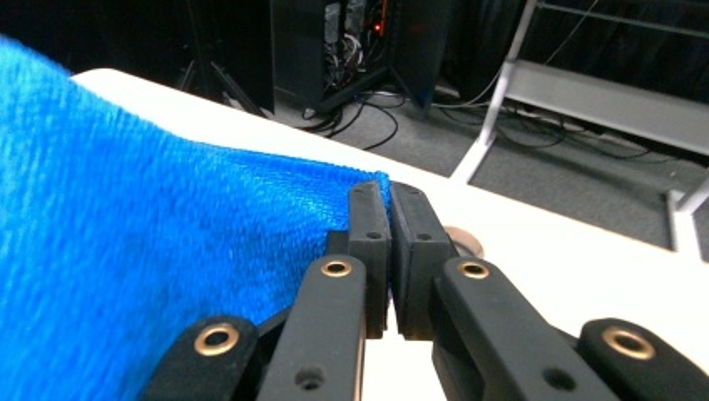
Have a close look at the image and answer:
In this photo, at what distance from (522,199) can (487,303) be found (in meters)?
1.393

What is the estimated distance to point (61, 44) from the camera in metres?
1.067

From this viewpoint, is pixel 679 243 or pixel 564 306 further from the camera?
pixel 679 243

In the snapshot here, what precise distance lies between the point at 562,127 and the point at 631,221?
607mm

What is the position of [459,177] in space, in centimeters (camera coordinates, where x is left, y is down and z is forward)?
(-39.0, -8.3, 135.1)

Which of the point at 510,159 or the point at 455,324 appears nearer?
the point at 455,324

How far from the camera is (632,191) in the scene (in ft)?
4.562

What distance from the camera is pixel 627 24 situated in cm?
137.8

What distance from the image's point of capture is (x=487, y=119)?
144.1 cm

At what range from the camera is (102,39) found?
1.152 m

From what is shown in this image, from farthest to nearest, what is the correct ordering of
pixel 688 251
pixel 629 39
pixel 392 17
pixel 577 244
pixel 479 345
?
pixel 392 17 > pixel 629 39 > pixel 688 251 > pixel 577 244 > pixel 479 345

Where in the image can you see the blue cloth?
(328,197)

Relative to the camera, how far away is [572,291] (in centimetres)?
26.5

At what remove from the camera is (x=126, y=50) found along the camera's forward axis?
1222 millimetres

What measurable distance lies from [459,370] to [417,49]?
5.338 ft

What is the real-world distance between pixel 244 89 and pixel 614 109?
137.0 cm

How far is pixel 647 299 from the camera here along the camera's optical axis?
262 mm

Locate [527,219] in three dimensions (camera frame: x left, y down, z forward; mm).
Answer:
(-154, 17, 321)
